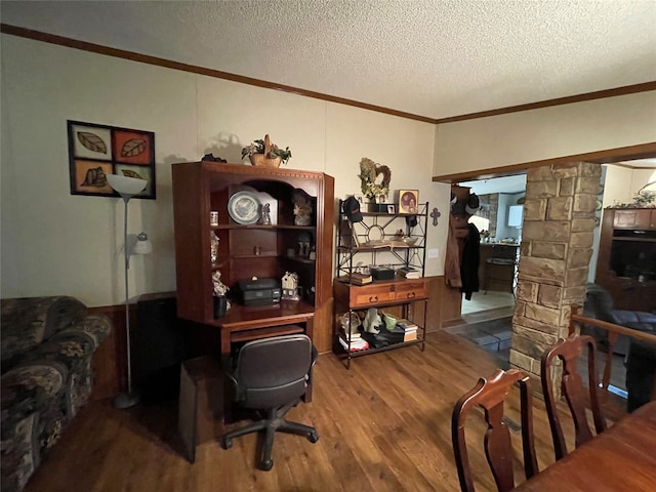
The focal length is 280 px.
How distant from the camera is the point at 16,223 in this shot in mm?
1860

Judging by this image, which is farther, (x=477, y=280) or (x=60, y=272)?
(x=477, y=280)

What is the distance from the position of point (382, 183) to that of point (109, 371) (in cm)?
304

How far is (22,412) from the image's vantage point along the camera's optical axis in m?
1.12

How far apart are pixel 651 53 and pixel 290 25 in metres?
2.22

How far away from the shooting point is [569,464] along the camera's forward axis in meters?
0.89

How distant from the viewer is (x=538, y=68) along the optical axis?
1.99 metres

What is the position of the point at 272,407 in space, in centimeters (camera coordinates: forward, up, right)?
(171, -100, -35)

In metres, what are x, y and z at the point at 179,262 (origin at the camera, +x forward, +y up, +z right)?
(1.96, -0.12, -1.05)

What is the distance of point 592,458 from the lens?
911 millimetres

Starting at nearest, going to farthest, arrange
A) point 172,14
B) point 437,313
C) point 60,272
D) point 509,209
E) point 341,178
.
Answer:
1. point 172,14
2. point 60,272
3. point 341,178
4. point 437,313
5. point 509,209

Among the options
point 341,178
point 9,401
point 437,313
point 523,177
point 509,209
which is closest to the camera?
point 9,401

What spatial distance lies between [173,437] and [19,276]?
1495 mm

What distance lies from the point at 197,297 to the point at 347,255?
161 cm

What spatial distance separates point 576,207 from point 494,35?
4.88ft

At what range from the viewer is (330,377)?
2.57 m

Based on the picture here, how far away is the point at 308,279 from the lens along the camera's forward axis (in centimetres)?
246

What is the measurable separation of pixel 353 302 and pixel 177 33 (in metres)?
2.47

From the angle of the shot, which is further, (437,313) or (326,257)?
(437,313)

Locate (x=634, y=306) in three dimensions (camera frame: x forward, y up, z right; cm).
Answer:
(387, -86, 431)

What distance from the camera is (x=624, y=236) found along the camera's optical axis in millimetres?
3945

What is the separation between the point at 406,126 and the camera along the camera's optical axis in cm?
320

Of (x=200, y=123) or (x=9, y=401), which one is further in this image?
(x=200, y=123)
